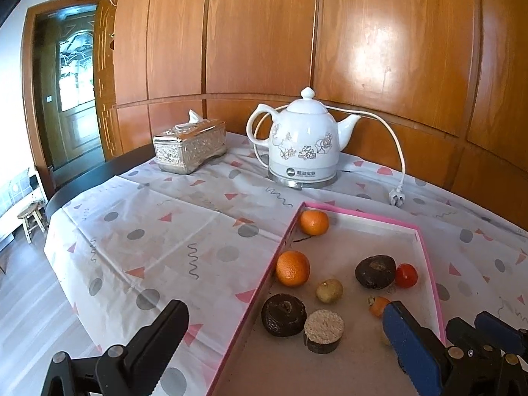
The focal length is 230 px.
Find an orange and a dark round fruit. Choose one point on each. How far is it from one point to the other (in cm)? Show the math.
Orange: pixel (292, 263), depth: about 23.8 cm
Dark round fruit: pixel (376, 272), depth: about 24.4 cm
Difference in the image plane: about 9.6 cm
Depth difference = 24.4 - 23.8 = 0.6 cm
Total distance = sqrt(difference in the image plane^2 + depth difference^2) = sqrt(9.6^2 + 0.6^2) = 9.6 cm
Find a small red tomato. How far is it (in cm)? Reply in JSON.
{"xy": [405, 279], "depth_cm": 24.6}
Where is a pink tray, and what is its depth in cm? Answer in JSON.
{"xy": [353, 395], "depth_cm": 15.8}
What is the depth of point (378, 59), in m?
0.39
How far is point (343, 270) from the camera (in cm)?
28.0
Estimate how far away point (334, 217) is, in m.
0.35
